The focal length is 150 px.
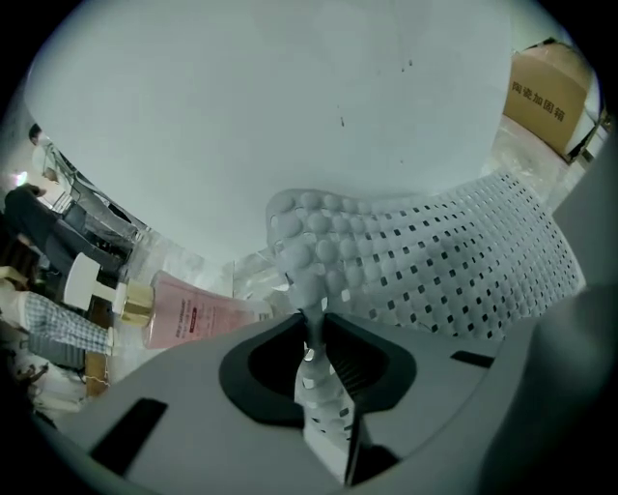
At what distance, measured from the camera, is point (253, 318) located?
177 millimetres

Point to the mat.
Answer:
(435, 260)

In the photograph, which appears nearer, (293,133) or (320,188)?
(293,133)

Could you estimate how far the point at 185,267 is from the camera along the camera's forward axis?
1.240 ft

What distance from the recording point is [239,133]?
123mm

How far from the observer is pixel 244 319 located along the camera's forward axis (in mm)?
164

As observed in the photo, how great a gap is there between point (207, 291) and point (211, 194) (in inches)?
5.10

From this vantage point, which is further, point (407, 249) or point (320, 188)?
point (320, 188)

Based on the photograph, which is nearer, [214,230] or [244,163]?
[244,163]

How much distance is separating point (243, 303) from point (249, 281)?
0.325 feet

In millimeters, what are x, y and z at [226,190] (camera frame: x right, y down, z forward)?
(-118, -73, 176)

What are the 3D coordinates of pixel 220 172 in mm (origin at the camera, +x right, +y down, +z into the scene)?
(-114, -90, 153)

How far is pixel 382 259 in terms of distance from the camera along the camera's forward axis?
0.14 meters

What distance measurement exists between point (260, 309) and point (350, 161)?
0.24 meters

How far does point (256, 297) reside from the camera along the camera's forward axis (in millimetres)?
251

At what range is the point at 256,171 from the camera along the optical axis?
0.536 feet

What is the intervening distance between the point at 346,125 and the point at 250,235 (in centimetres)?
22.9

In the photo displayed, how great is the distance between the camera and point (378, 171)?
18.8 cm
